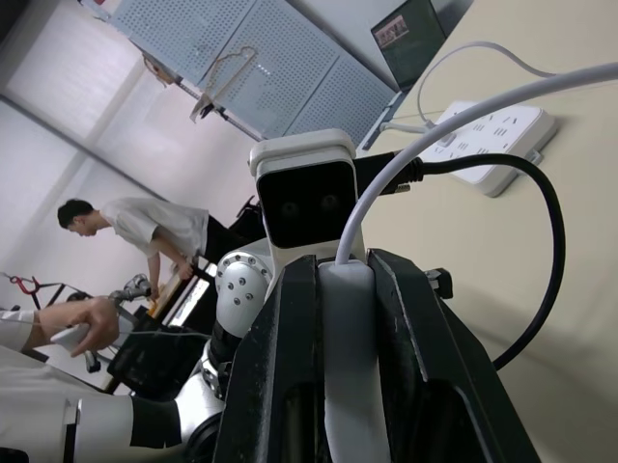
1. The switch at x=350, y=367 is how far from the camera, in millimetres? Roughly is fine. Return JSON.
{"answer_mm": 86}
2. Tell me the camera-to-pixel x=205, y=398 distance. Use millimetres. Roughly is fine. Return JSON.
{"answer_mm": 330}
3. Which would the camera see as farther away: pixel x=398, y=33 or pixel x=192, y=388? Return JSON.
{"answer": "pixel x=398, y=33"}
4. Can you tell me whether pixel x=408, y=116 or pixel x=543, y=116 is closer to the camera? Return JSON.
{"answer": "pixel x=543, y=116"}
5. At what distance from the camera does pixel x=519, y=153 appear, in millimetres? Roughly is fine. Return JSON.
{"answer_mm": 335}
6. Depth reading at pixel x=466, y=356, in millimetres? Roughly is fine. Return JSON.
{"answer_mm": 61}
